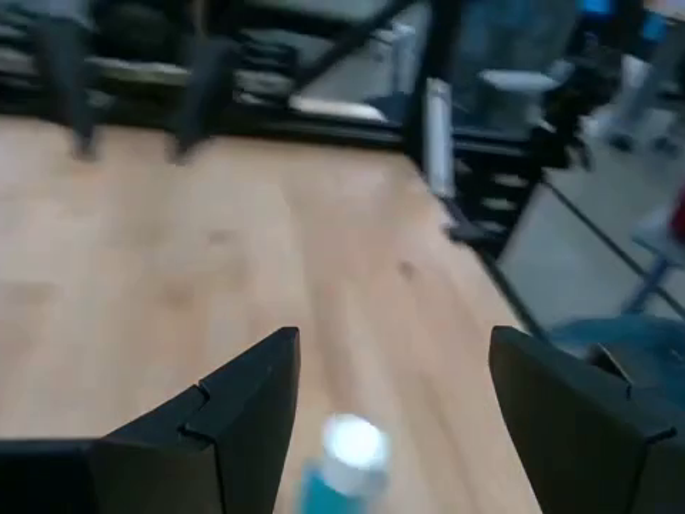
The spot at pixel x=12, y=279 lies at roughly 33.0cm from the camera.
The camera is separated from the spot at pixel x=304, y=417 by 28.7cm.
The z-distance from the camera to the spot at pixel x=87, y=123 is 23.1cm.
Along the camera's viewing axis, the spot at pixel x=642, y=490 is 5.7cm out.
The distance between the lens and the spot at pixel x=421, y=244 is 46.9cm.
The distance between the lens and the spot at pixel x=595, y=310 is 178.7cm.
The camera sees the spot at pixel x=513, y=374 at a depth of 9.3cm.
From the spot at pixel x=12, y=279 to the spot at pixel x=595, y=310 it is 191.7cm.
